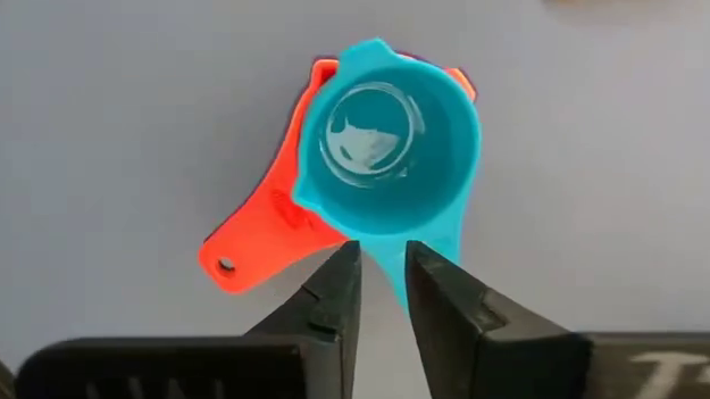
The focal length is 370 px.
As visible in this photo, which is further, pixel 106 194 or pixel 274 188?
pixel 106 194

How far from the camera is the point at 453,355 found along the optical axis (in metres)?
0.069

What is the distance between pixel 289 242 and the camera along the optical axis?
172mm

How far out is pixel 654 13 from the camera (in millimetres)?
221

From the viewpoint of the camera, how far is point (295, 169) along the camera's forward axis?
0.161 metres

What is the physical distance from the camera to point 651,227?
238 millimetres

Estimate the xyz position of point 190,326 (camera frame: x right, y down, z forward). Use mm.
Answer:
(-104, 80, 234)

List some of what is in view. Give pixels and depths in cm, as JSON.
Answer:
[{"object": "teal cup", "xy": [385, 139], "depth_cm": 19.5}]

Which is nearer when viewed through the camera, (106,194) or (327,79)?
(327,79)

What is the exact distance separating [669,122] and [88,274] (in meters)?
0.373

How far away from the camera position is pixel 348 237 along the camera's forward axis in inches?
6.40

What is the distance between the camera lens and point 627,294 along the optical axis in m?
0.244

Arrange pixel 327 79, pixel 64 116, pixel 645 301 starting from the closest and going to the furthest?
pixel 327 79 < pixel 64 116 < pixel 645 301

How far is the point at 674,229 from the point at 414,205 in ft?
0.624

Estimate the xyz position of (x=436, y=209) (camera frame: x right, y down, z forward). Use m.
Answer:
(0.037, 0.005, 0.171)

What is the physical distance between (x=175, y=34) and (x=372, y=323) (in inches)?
8.24

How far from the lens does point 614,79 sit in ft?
0.739

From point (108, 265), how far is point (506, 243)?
9.75 inches
